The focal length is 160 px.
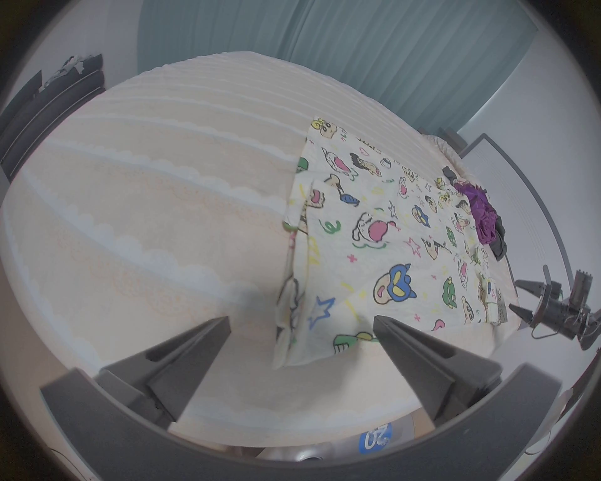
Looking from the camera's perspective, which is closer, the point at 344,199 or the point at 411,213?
the point at 344,199

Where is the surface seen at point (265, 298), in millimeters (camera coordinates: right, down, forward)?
(-22, 37, 99)

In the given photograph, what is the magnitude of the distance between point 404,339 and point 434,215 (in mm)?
307

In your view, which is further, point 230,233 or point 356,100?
point 356,100

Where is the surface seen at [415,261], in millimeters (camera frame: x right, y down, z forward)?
(130, 24, 157)

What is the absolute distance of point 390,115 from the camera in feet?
2.325

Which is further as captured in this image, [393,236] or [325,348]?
[393,236]

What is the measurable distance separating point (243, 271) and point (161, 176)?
0.112m

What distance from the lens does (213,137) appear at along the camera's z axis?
0.495 ft

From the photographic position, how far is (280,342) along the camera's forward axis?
8.9cm

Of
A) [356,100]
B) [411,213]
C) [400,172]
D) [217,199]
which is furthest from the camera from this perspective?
[356,100]

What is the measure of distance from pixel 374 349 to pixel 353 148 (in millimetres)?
283

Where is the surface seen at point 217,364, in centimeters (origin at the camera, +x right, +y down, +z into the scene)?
(-4.7, 7.0, 7.2)

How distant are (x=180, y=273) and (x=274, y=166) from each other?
0.130 meters

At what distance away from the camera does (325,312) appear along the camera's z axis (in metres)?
0.101

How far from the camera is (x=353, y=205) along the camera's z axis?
158 mm

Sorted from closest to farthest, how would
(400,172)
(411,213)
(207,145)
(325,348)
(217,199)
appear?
(325,348) < (217,199) < (207,145) < (411,213) < (400,172)

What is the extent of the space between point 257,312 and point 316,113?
363 mm

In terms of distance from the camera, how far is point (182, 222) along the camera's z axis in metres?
0.101

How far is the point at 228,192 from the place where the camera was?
12.6 centimetres

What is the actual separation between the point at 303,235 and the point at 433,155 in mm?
987

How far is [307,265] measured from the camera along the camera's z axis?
0.366 feet

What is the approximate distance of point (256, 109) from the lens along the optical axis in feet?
0.698
